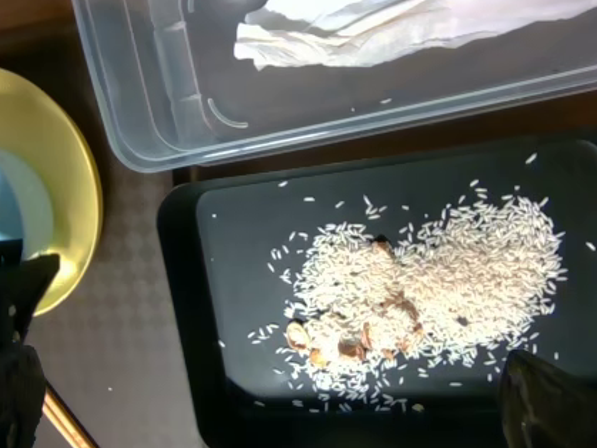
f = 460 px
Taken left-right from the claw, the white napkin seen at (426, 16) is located 8.5 cm right.
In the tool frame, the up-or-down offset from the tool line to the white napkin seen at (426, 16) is 6.8 cm up.
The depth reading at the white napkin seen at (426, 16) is 24.5 cm.
